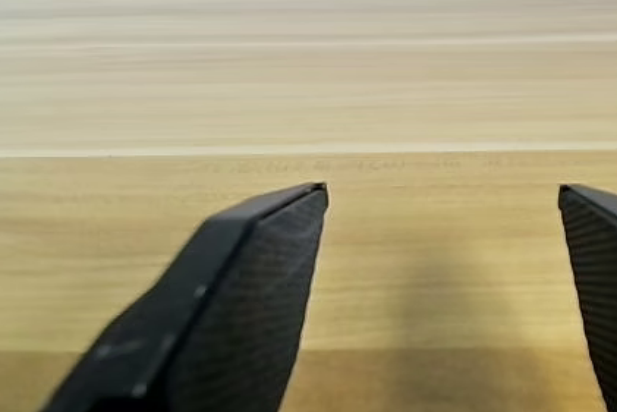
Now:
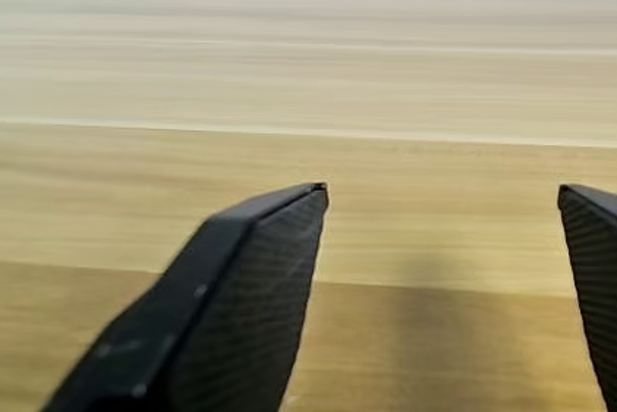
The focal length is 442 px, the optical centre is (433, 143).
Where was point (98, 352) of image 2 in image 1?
on the gripper
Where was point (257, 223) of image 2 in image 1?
on the gripper
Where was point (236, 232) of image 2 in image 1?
on the gripper
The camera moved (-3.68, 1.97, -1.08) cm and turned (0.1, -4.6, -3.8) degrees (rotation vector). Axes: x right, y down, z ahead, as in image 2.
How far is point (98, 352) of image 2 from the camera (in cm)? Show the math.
Match in image 1: it moves with the camera, so can't triangulate
Depth by eye ≈ 5.1 cm
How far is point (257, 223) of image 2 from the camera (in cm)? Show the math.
Match in image 1: it moves with the camera, so can't triangulate
Depth by eye ≈ 7.0 cm
